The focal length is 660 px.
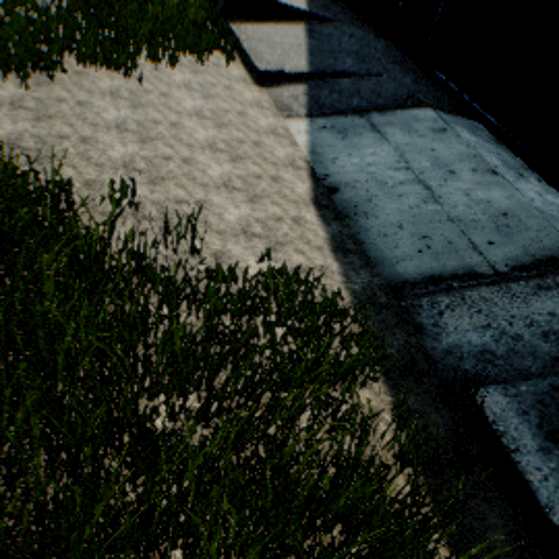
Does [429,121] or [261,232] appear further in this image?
[429,121]

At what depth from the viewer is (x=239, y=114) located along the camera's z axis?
971 centimetres

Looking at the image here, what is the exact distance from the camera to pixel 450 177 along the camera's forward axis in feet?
28.0

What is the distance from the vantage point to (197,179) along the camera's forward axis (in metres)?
7.46

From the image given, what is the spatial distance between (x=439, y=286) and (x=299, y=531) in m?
3.83

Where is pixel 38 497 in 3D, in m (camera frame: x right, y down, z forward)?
(-1.05, 0.97, 2.95)

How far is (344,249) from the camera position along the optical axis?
23.0ft

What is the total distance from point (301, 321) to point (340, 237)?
2139mm

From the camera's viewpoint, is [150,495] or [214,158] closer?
[150,495]

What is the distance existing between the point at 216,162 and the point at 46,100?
1844 mm

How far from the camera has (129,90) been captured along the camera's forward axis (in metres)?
9.20

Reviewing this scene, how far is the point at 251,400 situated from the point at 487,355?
7.95 feet

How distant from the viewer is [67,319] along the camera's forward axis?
399cm

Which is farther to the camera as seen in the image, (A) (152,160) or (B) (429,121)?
(B) (429,121)

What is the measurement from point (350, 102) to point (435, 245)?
4164 mm

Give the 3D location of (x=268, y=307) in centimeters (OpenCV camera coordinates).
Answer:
(-7, 24, 531)

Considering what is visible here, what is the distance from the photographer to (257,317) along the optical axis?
5395 mm

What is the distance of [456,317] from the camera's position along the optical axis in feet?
20.0

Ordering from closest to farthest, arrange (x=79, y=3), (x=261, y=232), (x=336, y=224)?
1. (x=261, y=232)
2. (x=336, y=224)
3. (x=79, y=3)

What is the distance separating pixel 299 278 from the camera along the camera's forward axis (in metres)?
5.99

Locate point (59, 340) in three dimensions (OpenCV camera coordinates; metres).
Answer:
(-1.23, 0.38, 3.99)

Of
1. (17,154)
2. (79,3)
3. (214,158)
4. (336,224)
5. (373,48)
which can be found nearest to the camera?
(17,154)

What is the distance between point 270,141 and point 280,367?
18.3 ft
